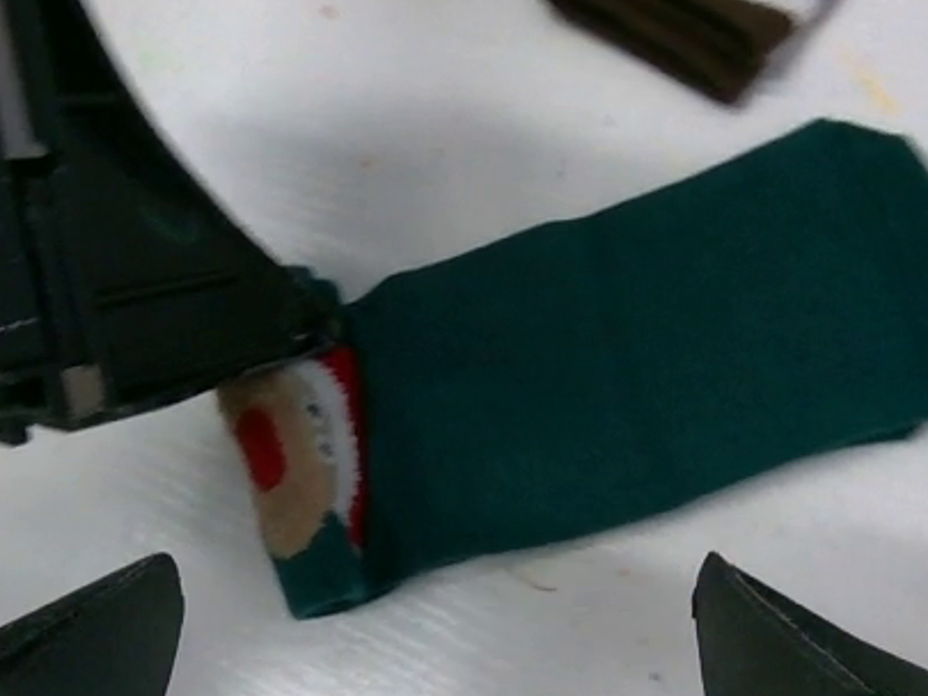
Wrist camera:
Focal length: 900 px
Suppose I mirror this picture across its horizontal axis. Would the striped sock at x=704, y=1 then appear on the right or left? right
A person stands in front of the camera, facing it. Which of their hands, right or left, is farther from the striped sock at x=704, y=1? right
